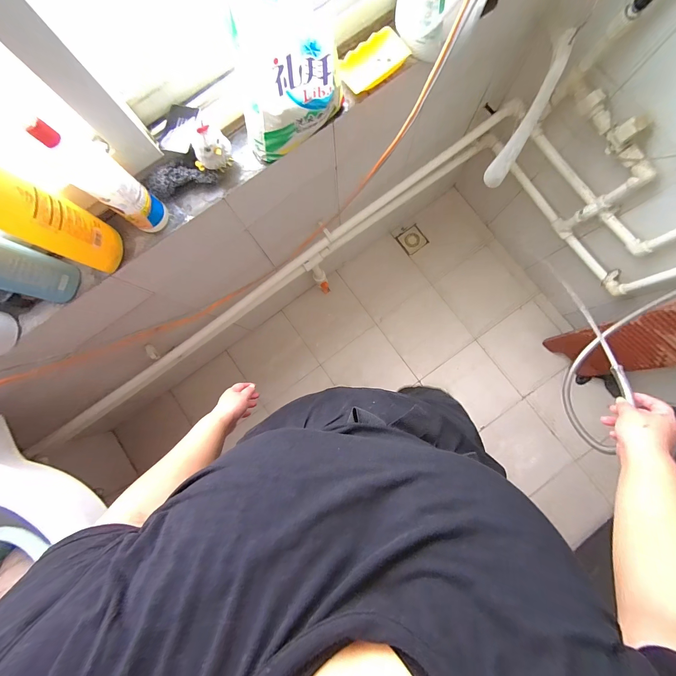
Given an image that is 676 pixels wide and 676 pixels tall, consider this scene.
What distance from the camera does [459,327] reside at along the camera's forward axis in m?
1.250

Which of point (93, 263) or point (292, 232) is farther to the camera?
point (292, 232)

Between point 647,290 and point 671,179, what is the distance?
310mm

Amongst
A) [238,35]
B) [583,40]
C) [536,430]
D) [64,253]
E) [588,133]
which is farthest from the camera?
[536,430]

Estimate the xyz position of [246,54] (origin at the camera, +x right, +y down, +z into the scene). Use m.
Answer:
(-0.122, -0.380, 0.391)

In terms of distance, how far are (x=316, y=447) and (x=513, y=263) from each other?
135.5cm

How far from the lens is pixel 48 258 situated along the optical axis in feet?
1.557

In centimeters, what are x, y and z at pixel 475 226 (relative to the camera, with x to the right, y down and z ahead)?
(60.6, -49.0, 128.8)

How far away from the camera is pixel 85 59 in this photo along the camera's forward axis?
1.190 ft

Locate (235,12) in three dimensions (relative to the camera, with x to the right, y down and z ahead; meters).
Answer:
(-0.123, -0.389, 0.349)

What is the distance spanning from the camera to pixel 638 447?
1.280 feet

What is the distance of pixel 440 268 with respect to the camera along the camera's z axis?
4.431ft

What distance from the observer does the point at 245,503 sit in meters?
0.183

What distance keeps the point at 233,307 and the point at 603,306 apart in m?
1.216

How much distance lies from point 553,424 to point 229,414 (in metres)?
1.289

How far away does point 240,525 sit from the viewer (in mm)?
173

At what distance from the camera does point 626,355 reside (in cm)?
93.8

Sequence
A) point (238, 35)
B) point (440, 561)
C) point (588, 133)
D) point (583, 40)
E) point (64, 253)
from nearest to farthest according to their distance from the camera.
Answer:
point (440, 561)
point (238, 35)
point (64, 253)
point (583, 40)
point (588, 133)

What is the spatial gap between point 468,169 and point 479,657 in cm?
146.2

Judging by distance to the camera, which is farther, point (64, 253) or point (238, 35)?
point (64, 253)

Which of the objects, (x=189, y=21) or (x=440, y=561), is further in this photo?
(x=189, y=21)

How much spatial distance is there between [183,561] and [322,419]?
213mm

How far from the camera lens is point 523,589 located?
5.80 inches
